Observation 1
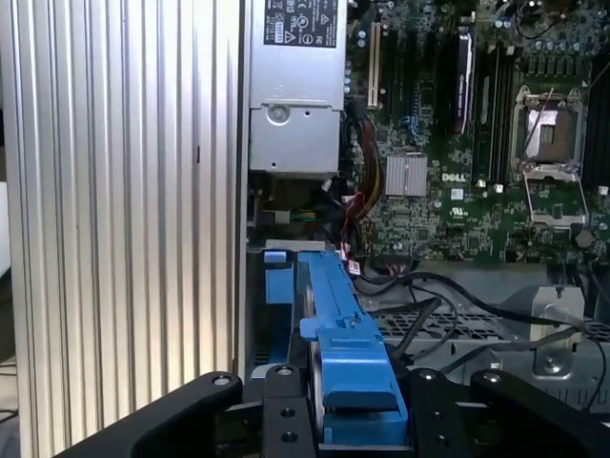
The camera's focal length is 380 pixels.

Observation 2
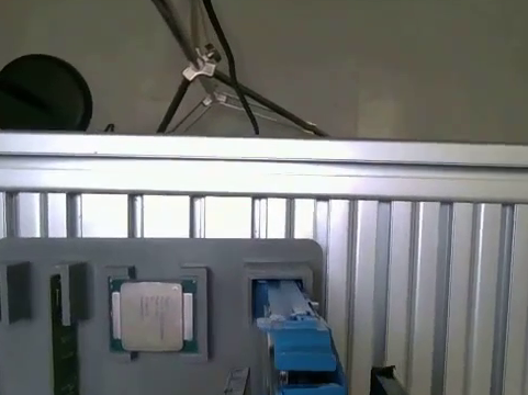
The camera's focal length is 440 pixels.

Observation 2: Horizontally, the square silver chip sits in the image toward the left.
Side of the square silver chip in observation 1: right.
